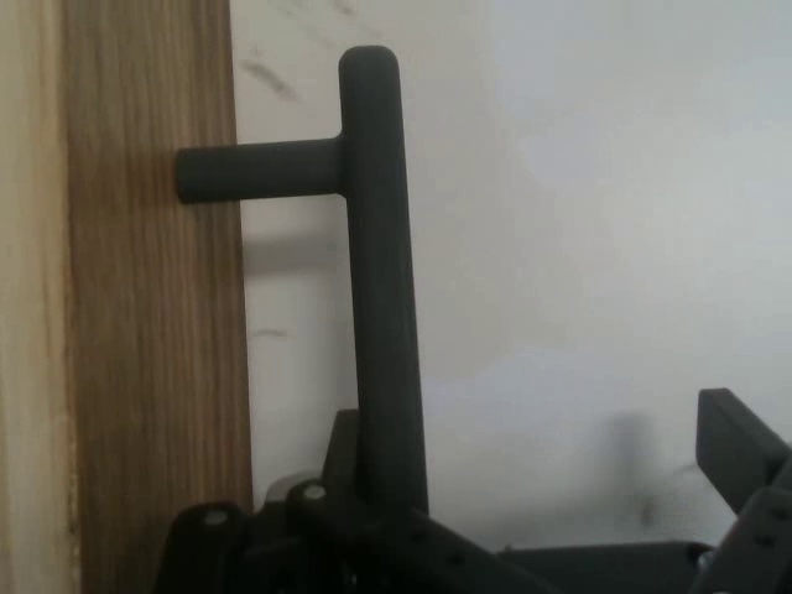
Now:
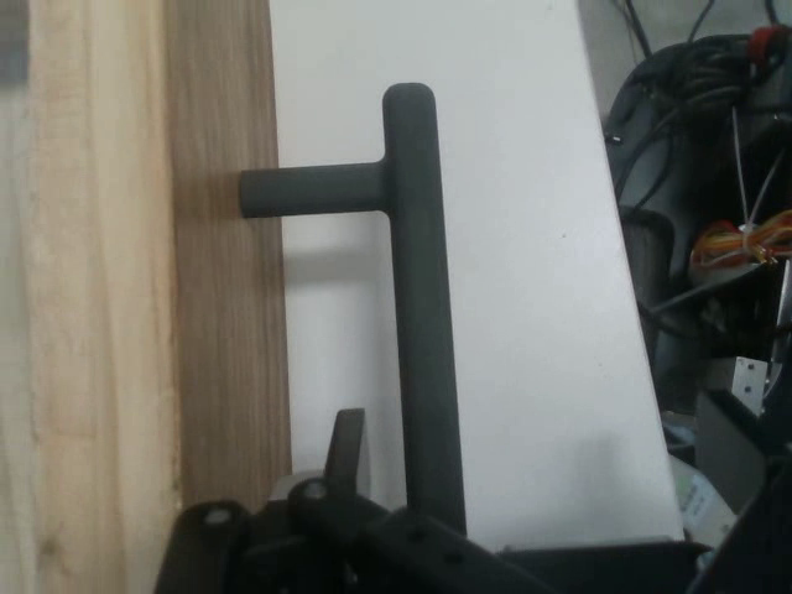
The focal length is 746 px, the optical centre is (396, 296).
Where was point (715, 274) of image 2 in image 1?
out of view
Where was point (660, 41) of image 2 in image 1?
out of view
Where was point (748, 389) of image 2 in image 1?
out of view
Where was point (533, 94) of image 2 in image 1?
out of view
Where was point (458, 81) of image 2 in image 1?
out of view
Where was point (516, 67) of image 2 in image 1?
out of view
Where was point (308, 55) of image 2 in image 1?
out of view
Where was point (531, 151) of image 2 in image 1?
out of view
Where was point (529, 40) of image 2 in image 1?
out of view
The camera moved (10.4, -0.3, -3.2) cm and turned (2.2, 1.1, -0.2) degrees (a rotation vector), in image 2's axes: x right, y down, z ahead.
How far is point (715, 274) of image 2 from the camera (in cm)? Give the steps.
Same point in image 1: out of view, so can't triangulate
Depth by eye: about 60.9 cm
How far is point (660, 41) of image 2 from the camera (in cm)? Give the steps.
Same point in image 1: out of view, so can't triangulate
Depth by eye: about 76.0 cm
